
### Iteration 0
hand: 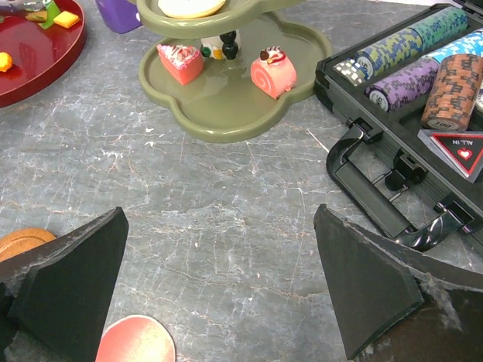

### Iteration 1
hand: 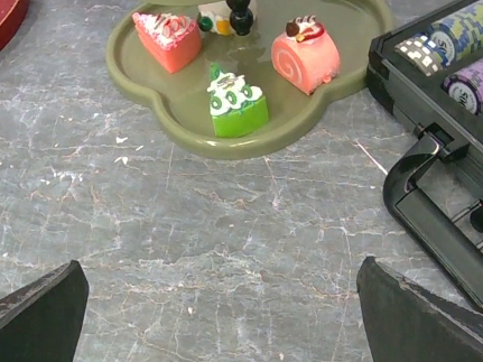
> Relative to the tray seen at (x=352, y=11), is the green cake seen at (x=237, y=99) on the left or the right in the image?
Left
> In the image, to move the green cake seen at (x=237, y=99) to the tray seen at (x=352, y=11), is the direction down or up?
Up
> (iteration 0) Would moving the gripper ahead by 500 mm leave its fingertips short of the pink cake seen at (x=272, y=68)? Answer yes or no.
No
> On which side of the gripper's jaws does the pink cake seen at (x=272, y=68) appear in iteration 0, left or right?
Right
